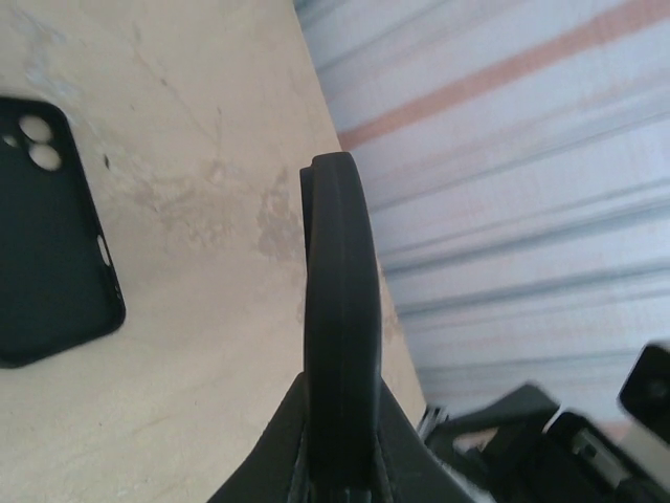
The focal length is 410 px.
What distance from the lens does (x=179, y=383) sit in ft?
0.957

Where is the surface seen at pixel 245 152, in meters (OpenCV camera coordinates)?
(-0.086, -0.097, 0.412)

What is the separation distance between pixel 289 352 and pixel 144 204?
191 millimetres

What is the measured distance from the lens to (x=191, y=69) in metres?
0.375

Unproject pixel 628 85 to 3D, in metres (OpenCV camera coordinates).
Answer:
(0.351, -0.192, 0.476)

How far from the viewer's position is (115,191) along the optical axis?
28.6 cm

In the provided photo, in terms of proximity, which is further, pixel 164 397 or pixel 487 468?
pixel 164 397

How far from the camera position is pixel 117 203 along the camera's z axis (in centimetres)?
28.4

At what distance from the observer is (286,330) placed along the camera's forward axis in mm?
401

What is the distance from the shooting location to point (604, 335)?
55.3 cm

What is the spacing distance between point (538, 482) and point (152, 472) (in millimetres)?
232

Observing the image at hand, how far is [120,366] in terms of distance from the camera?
261mm

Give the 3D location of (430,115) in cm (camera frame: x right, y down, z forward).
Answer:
(14.4, -19.2, 58.8)

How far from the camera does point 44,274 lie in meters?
0.233

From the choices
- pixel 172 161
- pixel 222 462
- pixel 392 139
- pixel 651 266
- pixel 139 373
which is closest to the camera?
pixel 139 373

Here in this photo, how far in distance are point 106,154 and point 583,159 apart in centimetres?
53.4

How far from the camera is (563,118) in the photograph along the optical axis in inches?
20.23

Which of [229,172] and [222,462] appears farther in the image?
[229,172]

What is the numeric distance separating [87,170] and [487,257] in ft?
1.695

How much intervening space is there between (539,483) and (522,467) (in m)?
0.010

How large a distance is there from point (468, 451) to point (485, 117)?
469 millimetres

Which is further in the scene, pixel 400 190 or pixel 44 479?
pixel 400 190

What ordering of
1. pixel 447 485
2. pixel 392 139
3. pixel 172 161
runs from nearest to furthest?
pixel 447 485, pixel 172 161, pixel 392 139
